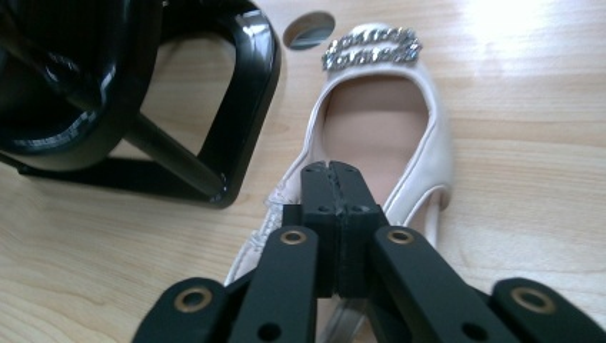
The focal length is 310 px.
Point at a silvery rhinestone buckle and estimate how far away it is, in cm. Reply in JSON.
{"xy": [339, 59], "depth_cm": 16.7}
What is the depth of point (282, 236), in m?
0.074
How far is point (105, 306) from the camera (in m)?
0.217
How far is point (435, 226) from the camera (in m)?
0.159
